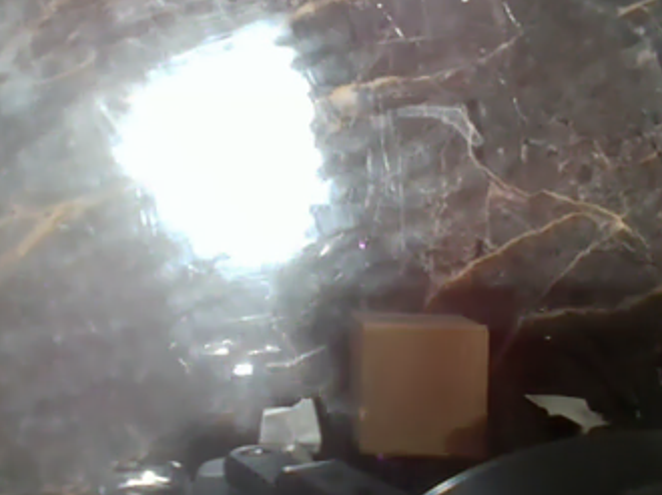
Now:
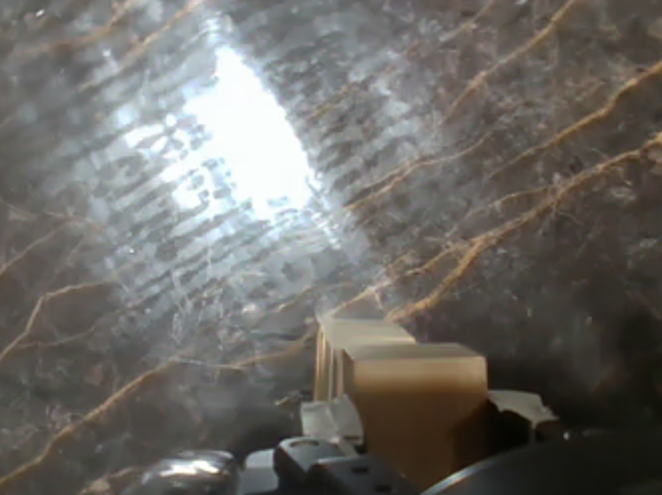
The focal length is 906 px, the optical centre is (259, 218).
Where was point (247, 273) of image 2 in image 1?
out of view
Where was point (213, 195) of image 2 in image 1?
out of view
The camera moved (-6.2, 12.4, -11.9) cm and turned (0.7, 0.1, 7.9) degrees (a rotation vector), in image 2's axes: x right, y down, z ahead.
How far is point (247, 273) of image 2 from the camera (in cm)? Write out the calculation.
Same point in image 1: out of view, so can't triangulate
Depth by eye: about 35.5 cm
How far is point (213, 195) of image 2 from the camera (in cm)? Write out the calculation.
Same point in image 1: out of view, so can't triangulate
Depth by eye: about 35.6 cm
